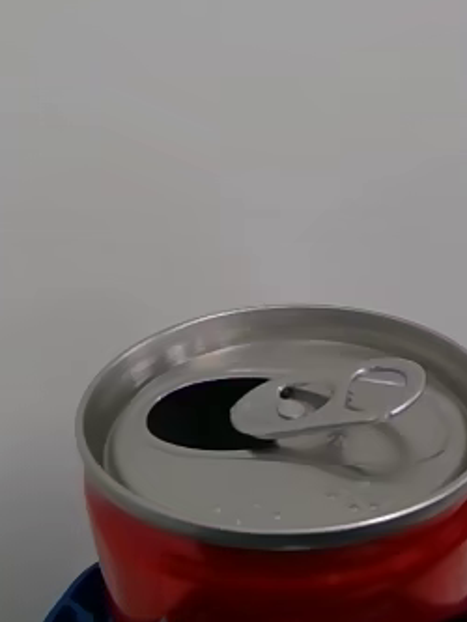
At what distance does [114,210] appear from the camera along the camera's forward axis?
0.174 m

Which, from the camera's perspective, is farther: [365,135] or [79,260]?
[365,135]

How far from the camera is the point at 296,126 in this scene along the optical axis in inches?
7.57

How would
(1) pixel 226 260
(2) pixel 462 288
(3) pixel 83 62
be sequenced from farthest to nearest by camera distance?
(2) pixel 462 288 → (1) pixel 226 260 → (3) pixel 83 62

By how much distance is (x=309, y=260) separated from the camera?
212 millimetres

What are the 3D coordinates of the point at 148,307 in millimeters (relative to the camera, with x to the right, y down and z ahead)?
(-21, -1, 188)

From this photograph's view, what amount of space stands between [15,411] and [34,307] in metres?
0.027

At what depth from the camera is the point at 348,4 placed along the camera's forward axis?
18.7 cm

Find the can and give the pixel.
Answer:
(292, 594)

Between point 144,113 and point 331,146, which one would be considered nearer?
point 144,113

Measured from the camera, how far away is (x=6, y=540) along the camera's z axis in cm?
19.2

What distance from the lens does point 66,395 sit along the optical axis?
185 mm

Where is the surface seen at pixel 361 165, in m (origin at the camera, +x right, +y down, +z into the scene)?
(0.037, -0.042, 0.209)

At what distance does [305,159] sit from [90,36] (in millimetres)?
66

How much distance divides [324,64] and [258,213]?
1.66 inches

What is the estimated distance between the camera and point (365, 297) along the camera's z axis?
23.1cm

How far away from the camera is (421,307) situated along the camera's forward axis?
248mm
